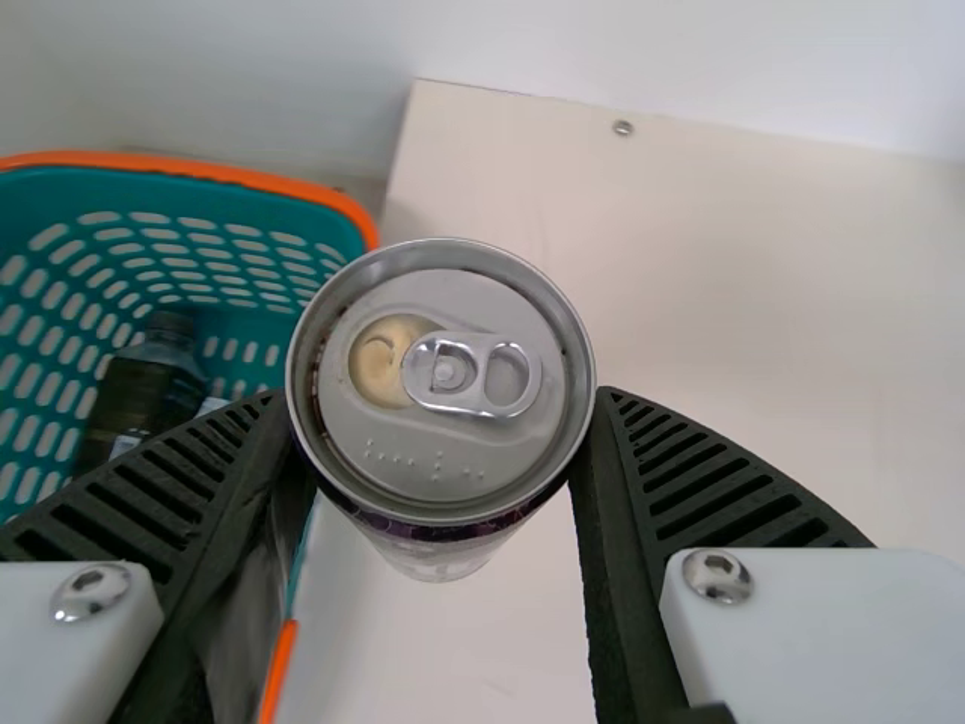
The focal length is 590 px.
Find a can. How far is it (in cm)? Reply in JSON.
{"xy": [441, 370], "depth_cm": 10.9}
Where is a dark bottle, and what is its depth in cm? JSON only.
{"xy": [153, 385], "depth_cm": 45.2}
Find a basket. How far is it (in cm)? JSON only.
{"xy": [115, 237], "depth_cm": 43.7}
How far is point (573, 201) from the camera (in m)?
0.442
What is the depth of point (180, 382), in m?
0.466
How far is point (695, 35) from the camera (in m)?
0.401
